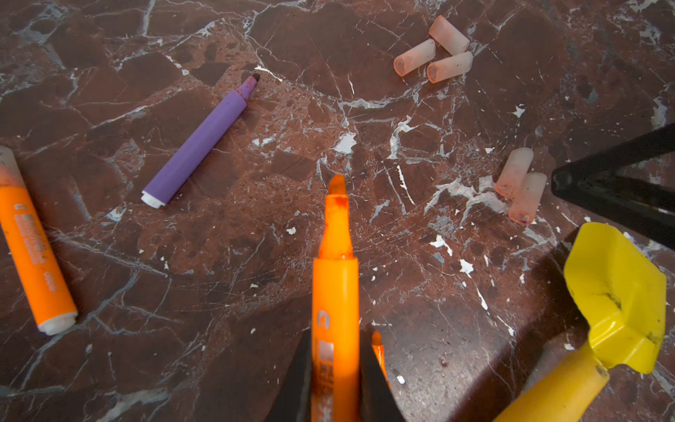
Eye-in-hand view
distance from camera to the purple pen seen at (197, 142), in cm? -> 17 centimeters.
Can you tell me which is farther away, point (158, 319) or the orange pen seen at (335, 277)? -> Point (158, 319).
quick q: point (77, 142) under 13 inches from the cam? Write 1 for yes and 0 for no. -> 1
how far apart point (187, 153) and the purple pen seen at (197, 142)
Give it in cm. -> 1 centimeter.
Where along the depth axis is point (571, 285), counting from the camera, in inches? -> 6 inches.
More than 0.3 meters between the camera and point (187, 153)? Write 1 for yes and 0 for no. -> 0
